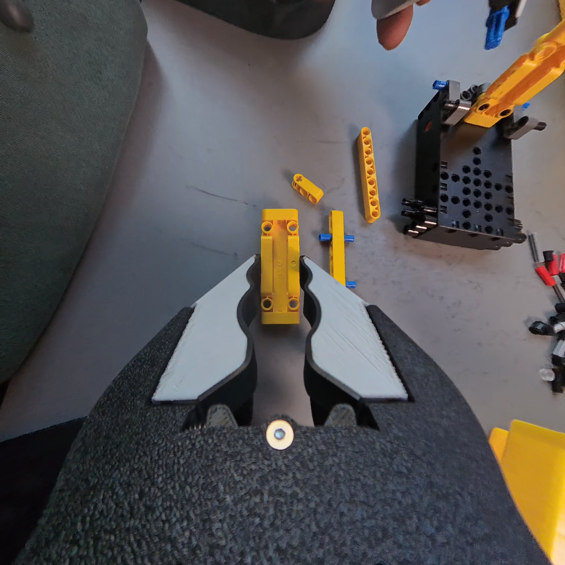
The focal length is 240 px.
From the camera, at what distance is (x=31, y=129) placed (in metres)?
0.107

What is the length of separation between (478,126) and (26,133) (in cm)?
26.3

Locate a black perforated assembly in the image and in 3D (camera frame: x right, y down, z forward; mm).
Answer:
(468, 189), at (124, -62, 159)

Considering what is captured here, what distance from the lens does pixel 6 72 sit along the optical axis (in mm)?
100

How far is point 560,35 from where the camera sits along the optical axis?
4.55 inches

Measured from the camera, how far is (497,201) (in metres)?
0.159

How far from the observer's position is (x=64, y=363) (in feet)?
0.437

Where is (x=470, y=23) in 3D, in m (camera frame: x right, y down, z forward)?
(0.173, -0.238, 0.218)

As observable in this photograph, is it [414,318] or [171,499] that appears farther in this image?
[414,318]

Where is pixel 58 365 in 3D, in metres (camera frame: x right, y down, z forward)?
(-0.126, 0.046, 0.133)

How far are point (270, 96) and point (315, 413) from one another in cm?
22.4

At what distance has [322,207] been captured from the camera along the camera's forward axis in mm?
169

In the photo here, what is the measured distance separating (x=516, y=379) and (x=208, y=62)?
1.047ft

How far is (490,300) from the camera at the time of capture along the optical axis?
0.174 m

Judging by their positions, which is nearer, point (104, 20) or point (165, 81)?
point (104, 20)

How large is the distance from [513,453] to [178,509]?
0.562 ft

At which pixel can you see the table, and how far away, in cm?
(214,137), 16.7 cm

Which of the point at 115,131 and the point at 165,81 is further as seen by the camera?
the point at 165,81

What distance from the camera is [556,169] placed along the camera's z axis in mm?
202
